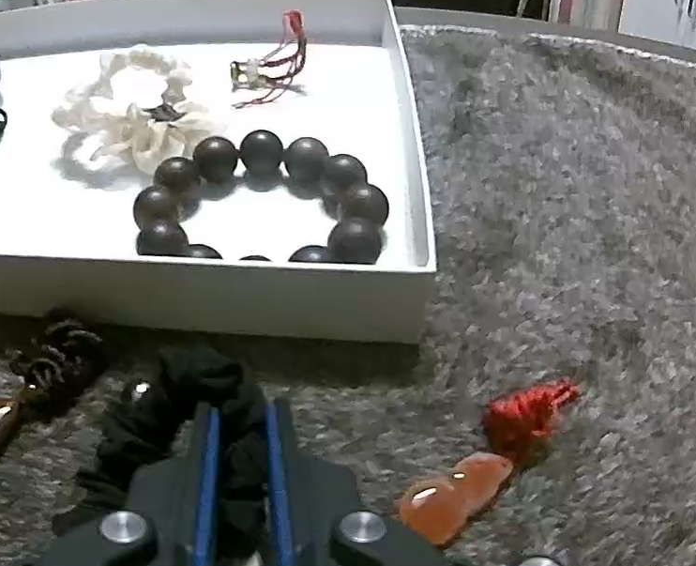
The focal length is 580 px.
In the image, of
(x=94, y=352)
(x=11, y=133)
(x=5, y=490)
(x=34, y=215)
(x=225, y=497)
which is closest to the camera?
(x=225, y=497)

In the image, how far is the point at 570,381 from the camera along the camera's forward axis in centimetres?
17.5

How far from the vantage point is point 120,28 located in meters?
0.33

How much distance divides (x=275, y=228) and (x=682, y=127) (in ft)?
0.82

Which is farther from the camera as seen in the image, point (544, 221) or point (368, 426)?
point (544, 221)

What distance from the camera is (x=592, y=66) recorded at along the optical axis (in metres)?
0.33

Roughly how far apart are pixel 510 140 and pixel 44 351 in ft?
0.73

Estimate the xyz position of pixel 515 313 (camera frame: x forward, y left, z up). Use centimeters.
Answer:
(19.4, -5.8, -1.0)

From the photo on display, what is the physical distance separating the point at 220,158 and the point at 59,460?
132mm

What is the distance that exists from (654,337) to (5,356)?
0.749 feet

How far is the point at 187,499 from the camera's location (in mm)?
87

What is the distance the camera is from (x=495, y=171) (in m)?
0.25

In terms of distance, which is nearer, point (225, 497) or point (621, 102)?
point (225, 497)

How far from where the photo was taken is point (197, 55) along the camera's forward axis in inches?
12.68

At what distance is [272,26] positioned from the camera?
0.33 meters

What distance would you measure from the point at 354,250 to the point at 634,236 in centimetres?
12.7

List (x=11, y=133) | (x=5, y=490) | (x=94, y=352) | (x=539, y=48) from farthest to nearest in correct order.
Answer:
1. (x=539, y=48)
2. (x=11, y=133)
3. (x=94, y=352)
4. (x=5, y=490)

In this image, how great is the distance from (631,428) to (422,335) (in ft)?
0.25

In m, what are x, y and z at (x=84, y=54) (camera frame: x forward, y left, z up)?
(0.329, 0.168, 0.151)

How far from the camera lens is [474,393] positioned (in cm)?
17.1

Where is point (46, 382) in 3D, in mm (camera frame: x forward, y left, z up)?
(154, 89, -31)

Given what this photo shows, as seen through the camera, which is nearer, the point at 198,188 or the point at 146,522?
the point at 146,522

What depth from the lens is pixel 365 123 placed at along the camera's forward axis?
0.27 m
